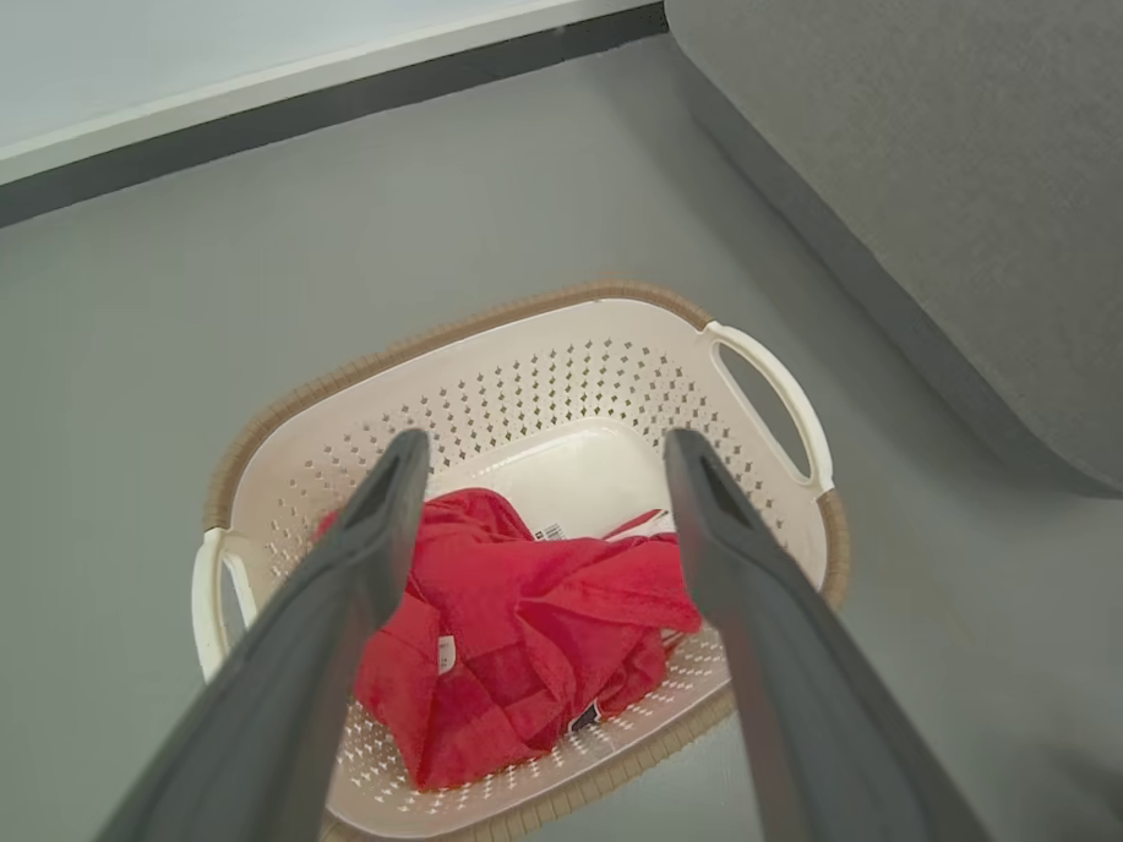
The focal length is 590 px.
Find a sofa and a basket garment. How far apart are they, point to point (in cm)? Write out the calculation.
Sofa: pixel (982, 146), depth ≈ 33.8 cm
Basket garment: pixel (518, 622), depth ≈ 34.7 cm
Difference across the image ≈ 39.0 cm
Depth difference = 34.7 - 33.8 = 0.9 cm
Distance = √(difference across the image² + depth difference²) = √(39.0² + 0.9²) = 39.0 cm
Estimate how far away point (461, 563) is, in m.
0.371
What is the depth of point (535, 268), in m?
0.552
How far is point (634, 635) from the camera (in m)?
0.343
